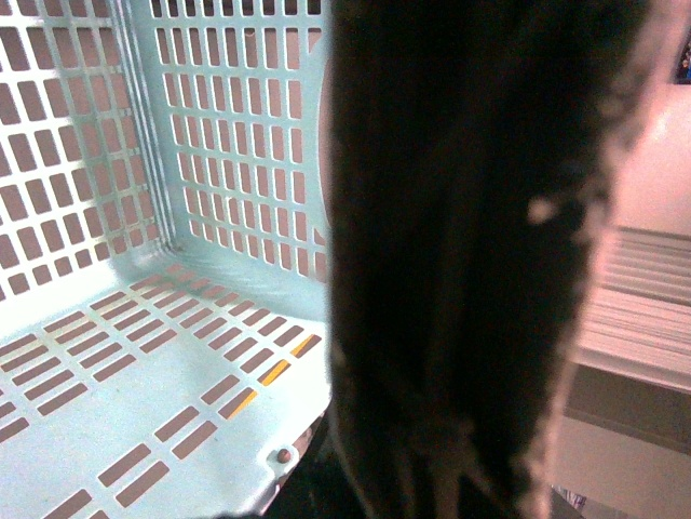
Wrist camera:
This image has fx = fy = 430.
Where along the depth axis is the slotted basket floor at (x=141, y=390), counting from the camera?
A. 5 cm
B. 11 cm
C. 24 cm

C. 24 cm

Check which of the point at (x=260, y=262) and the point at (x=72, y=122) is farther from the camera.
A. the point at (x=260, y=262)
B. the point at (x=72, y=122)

A. the point at (x=260, y=262)

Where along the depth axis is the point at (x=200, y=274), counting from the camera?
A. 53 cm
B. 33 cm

B. 33 cm

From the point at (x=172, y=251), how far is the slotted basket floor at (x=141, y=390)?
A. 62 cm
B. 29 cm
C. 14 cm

C. 14 cm

